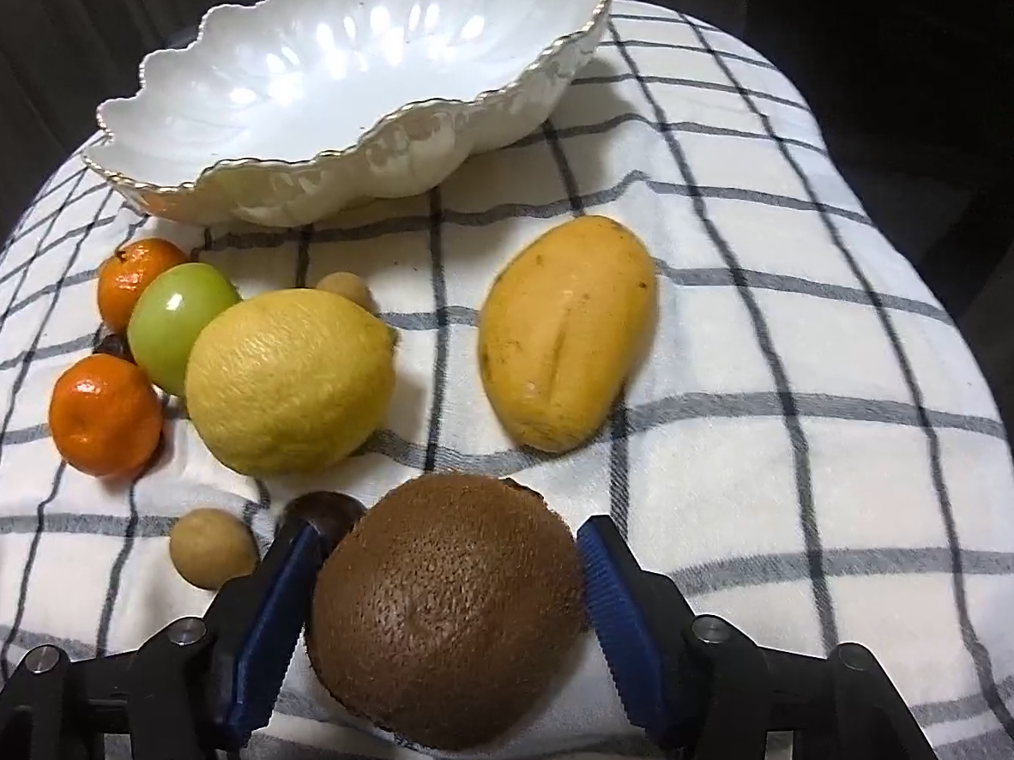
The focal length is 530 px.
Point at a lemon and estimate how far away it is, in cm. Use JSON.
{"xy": [291, 394], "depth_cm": 13.1}
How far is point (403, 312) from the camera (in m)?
0.195
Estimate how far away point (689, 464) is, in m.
0.145
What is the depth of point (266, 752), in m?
0.121
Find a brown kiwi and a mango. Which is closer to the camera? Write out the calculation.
Brown kiwi: at (449, 621), depth ≈ 8.9 cm
Mango: at (568, 331), depth ≈ 14.2 cm
Compare the depths: 8.9 < 14.2
Answer: brown kiwi
